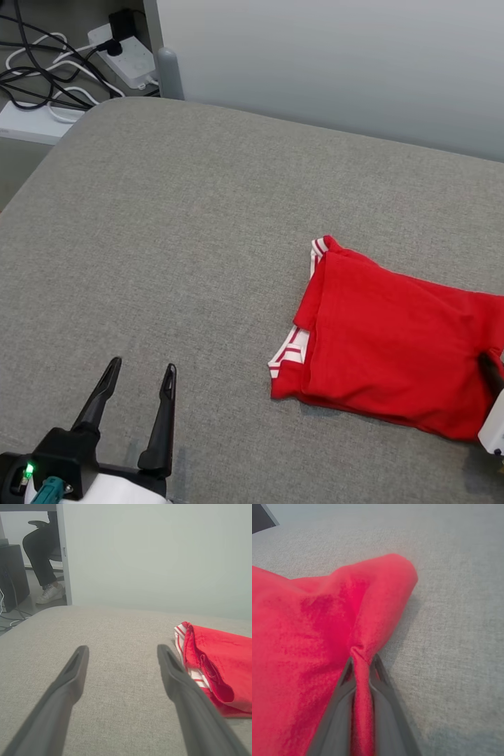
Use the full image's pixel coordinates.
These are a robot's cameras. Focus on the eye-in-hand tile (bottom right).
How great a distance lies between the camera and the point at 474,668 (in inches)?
3.34

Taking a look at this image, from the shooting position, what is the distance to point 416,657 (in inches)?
3.71

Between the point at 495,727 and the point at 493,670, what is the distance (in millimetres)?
25

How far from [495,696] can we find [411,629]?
5.1 cm

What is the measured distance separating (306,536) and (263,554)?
0.080 metres

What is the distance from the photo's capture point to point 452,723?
7.6cm

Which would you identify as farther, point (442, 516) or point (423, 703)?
point (442, 516)

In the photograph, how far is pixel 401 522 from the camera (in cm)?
17.5

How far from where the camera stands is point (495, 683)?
0.080 metres

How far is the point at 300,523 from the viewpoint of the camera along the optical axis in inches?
10.58

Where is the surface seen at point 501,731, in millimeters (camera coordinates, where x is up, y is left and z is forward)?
(-41, -50, 70)

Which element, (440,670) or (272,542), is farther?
(272,542)

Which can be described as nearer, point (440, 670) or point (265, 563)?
point (440, 670)

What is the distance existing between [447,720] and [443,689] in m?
0.013

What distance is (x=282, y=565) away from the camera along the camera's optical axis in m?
0.213

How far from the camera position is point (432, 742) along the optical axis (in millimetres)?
75

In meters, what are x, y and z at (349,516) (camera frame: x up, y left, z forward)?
(0.139, 0.036, 0.219)
